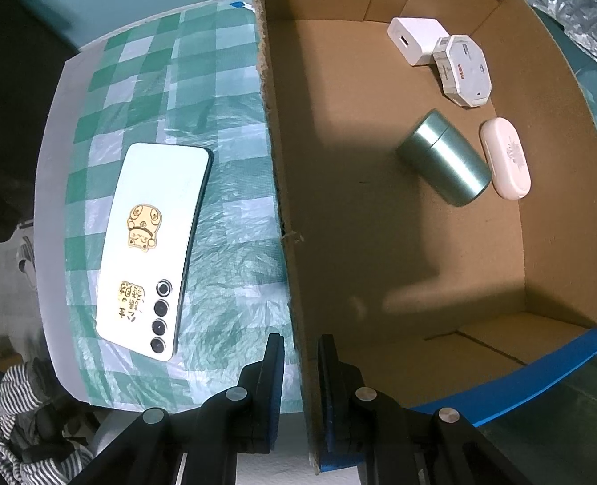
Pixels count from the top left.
Query: Could you estimate how far pixel (x=523, y=246) is from the camera, in inches?
Result: 7.6 inches
Query: What distance separates pixel (x=473, y=228) from the camera, in inches?
Result: 7.5 inches
Query: How far does pixel (x=453, y=76) lie from the point of view of this shot, in inches?
Result: 6.5 inches
Query: Of pixel (x=99, y=366) and pixel (x=452, y=390), which one is farther from the camera?
Result: pixel (x=99, y=366)
Query: Please tell me the depth of pixel (x=431, y=107) as seen from the camera. Use inches.
Result: 7.6 inches
